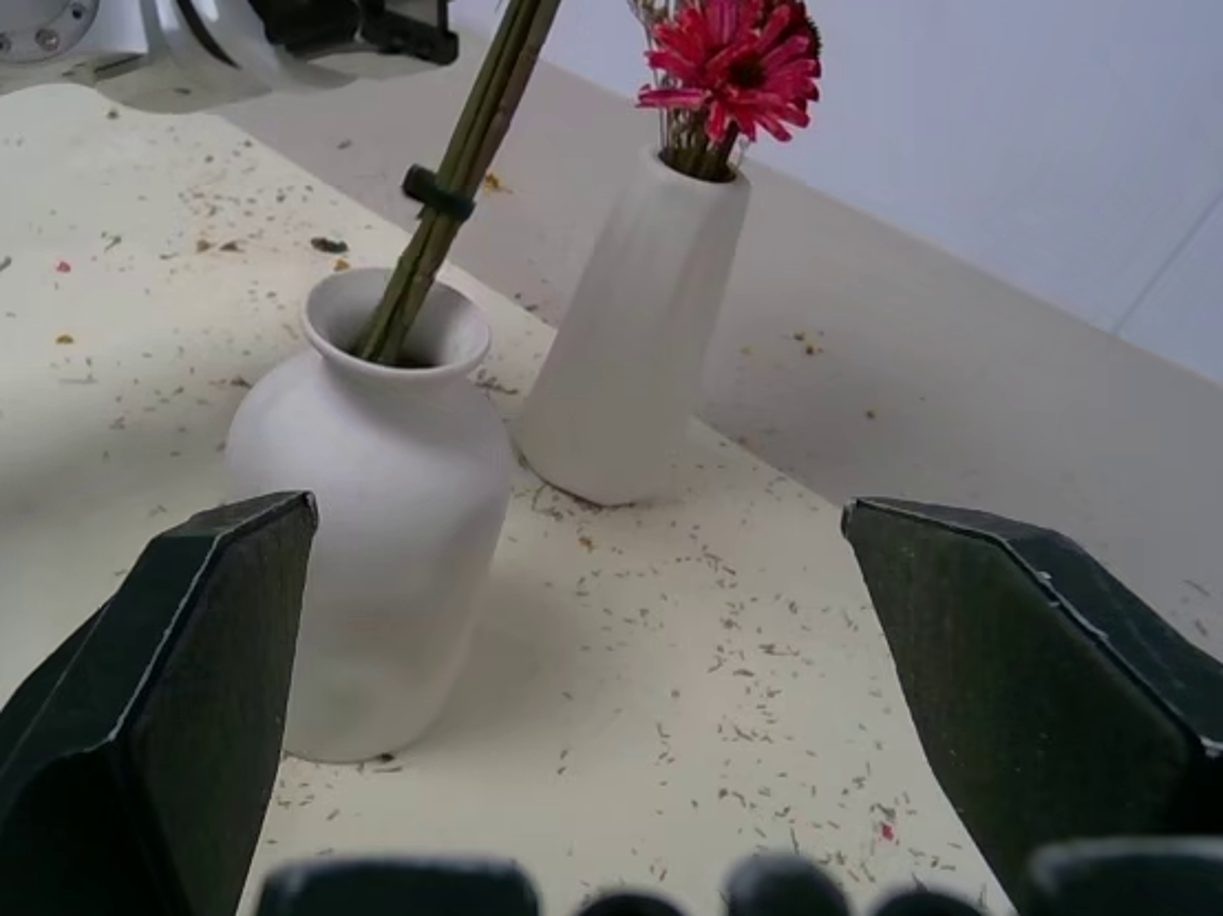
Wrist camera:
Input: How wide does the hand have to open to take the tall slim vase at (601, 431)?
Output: To fit around the tall slim vase at (601, 431), the fingers should spread 2.3 in.
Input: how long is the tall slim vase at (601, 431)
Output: Based on the photo, the length of the tall slim vase at (601, 431) is estimated at 5.4 in.
